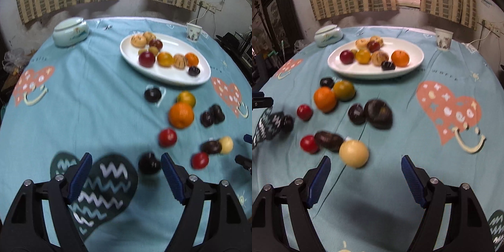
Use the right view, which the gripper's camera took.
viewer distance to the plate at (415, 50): 28 centimetres
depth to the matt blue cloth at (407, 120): 19 centimetres
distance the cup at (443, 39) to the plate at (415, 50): 16 centimetres
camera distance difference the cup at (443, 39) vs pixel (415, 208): 16 centimetres
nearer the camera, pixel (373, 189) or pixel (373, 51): pixel (373, 189)
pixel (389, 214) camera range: 12 centimetres
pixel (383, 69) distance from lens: 23 centimetres
